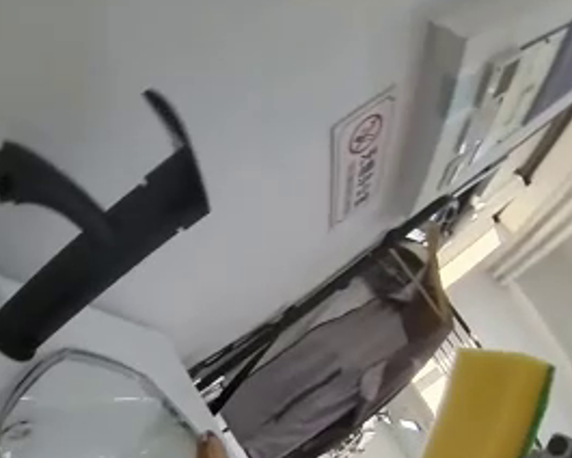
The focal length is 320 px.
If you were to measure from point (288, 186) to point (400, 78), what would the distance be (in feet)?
0.693

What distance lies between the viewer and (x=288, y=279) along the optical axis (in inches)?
26.76

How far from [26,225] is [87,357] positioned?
0.449 ft

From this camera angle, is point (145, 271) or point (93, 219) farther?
point (145, 271)

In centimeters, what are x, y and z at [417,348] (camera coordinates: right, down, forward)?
(36.0, 29.1, 83.5)

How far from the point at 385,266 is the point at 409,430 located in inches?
185.97

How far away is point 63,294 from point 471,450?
283 mm

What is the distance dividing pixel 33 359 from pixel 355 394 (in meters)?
0.765

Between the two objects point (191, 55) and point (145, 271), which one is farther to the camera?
point (145, 271)

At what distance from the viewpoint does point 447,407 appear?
21.2 cm

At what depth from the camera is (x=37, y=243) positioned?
23.6 cm

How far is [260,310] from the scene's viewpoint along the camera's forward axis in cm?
68.9

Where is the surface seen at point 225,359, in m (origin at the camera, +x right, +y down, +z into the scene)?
(-0.130, 0.291, 0.690)

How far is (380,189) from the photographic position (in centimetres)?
67.3

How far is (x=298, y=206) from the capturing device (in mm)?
527

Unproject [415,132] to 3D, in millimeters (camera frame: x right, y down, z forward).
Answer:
(216, -165, 584)

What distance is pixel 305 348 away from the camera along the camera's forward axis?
88.3 centimetres

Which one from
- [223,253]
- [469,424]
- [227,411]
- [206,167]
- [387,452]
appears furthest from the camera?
[387,452]

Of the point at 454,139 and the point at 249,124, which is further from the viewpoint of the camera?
the point at 454,139

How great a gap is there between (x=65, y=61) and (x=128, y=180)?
0.119 m

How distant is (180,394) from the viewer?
414 millimetres

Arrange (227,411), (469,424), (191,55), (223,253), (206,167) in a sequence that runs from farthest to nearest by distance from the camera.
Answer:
1. (227,411)
2. (223,253)
3. (206,167)
4. (191,55)
5. (469,424)

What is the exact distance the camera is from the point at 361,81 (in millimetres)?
419
